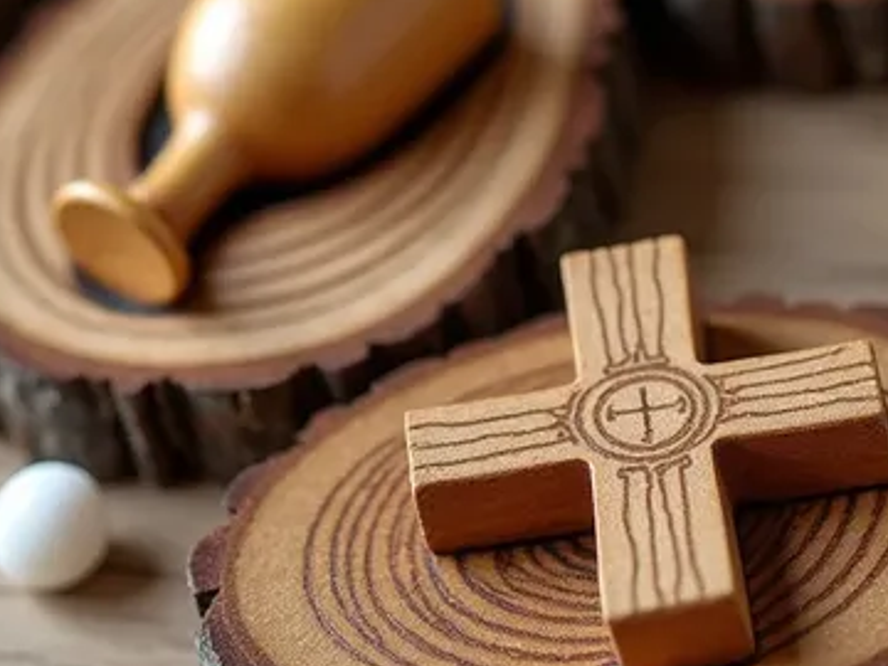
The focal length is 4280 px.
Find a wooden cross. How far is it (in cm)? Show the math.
Location: (654, 455)
Opposite edges: (418, 489), (886, 420)
Size in pixels = √((886 - 418)² + (489 - 420)²) = 473 px
Real size ≈ 4.0 cm
Distance = focal length × real size / size in pixels = 4280 × 4.0 / 473 = 36.2 cm
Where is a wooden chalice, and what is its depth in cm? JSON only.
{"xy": [292, 62], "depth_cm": 40.4}
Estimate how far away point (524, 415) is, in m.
0.368
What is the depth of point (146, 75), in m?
0.425
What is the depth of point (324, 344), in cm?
39.5
